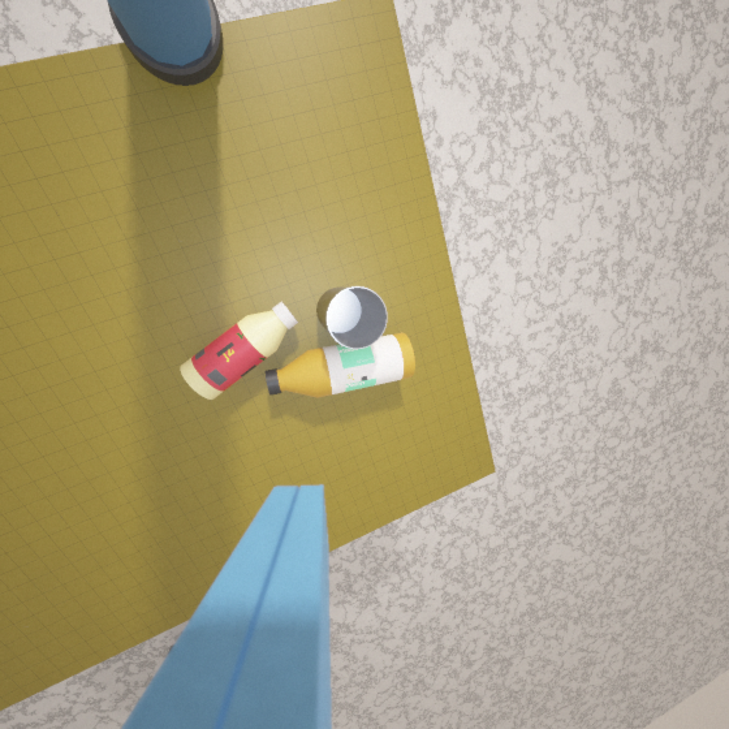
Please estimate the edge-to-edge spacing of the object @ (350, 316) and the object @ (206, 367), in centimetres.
approx. 2.5 cm

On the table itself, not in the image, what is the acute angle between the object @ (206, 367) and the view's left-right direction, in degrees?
approx. 36 degrees

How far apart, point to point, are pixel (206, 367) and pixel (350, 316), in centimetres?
approx. 17.8 cm

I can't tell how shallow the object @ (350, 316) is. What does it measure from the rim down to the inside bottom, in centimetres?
approx. 9.8 cm

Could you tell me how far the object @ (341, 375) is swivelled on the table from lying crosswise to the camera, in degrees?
approx. 8 degrees

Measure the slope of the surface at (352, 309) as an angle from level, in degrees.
approx. 0 degrees

